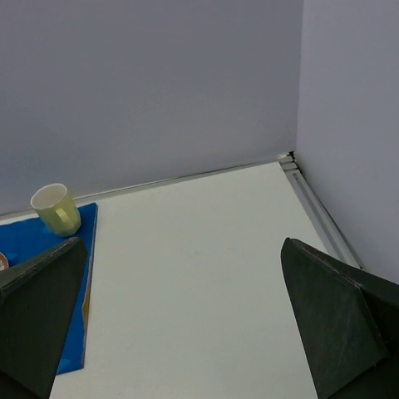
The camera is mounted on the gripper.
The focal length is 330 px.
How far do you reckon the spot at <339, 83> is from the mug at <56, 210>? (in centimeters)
About 60.0 cm
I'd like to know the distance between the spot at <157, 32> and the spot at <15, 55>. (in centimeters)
About 28.0 cm
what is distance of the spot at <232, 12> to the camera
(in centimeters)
About 62.2 cm
